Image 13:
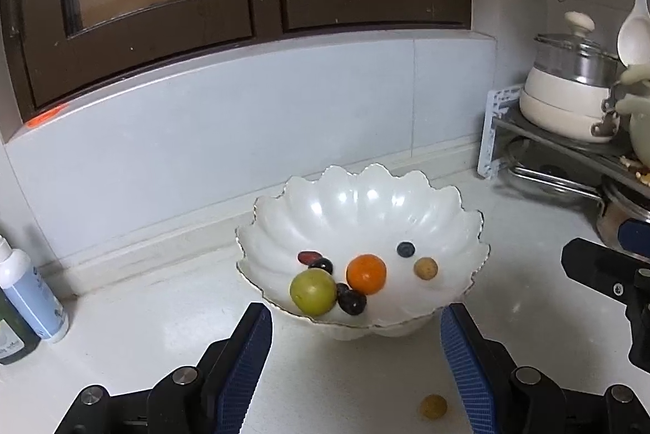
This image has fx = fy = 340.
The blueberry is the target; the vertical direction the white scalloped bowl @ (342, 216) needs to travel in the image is down.
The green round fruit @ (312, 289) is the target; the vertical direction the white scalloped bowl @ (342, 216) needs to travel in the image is down.
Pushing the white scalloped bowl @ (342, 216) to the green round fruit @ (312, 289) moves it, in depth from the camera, closer
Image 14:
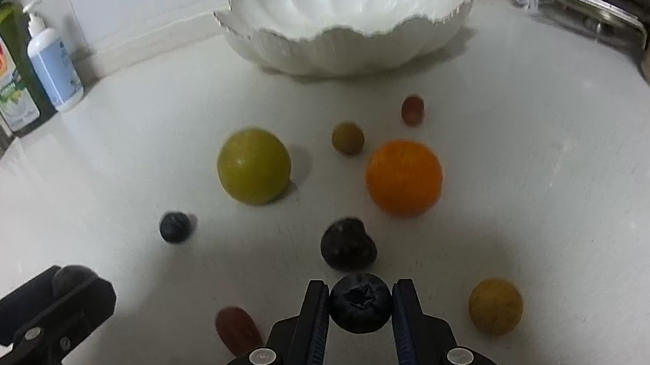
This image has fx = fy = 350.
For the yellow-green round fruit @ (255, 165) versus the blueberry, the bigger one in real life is the yellow-green round fruit.
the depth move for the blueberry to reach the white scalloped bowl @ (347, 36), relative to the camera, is farther
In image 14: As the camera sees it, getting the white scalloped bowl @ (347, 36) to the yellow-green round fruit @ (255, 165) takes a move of 2.1in left, 4.1in down and 1.9in back.
